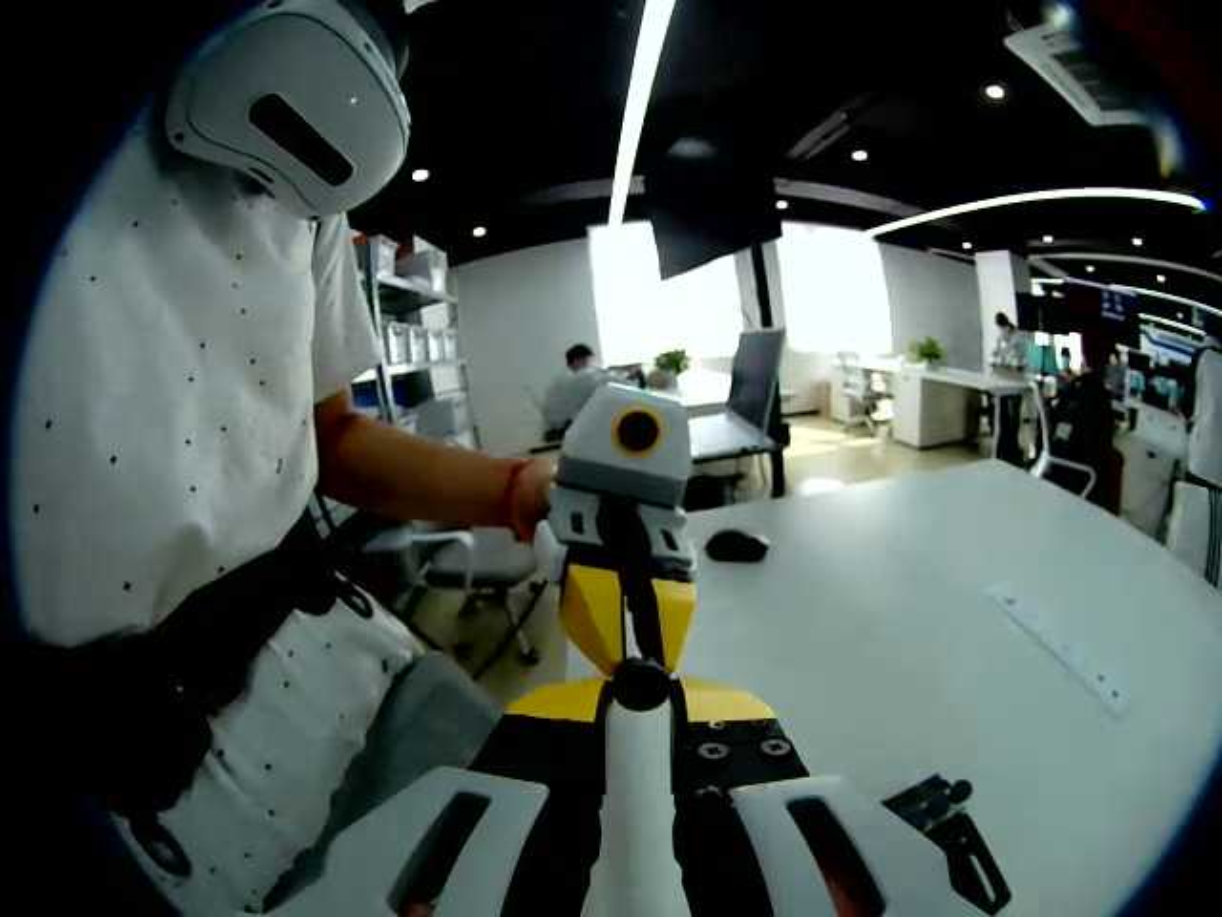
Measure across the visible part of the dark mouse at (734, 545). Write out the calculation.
True size: about 9.7 cm
Edge pixels: (707, 543), (768, 548)
Apparent size = sqrt((768 - 707)^2 + (548 - 543)^2) = 61 px
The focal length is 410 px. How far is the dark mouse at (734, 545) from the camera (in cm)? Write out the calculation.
Depth = focal length * true size / apparent size = 410 * 9.7 / 61 = 65.2 cm
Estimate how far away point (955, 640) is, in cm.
34.7
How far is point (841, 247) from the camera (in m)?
3.953
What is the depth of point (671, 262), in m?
1.024
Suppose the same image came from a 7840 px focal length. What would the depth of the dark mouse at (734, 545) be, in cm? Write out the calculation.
Depth = focal length * true size / apparent size = 7840 * 9.7 / 61 = 1246.7 cm
